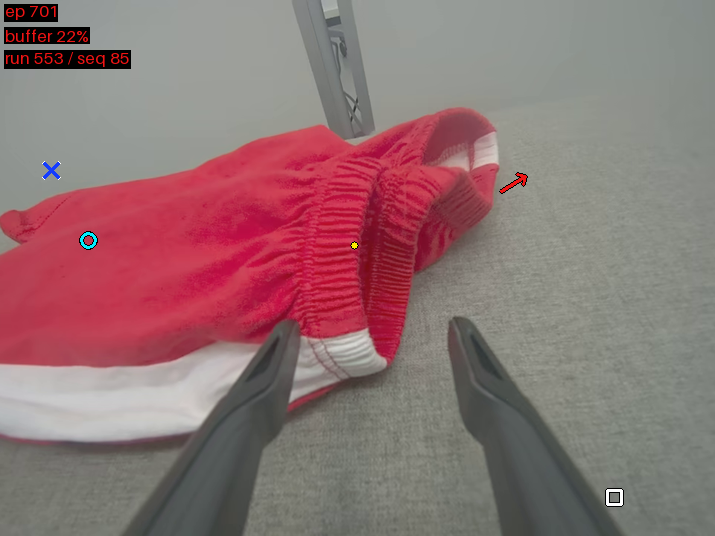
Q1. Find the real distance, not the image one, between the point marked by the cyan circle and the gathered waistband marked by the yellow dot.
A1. Approximately 128 mm.

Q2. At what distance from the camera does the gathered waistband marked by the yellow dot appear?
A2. Approximately 114 mm.

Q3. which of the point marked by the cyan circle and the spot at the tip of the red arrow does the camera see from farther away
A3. The spot at the tip of the red arrow.

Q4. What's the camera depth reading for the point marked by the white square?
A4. Approximately 83 mm.

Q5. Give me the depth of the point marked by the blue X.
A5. Approximately 603 mm.

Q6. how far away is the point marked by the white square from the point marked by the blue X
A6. Approximately 794 mm.

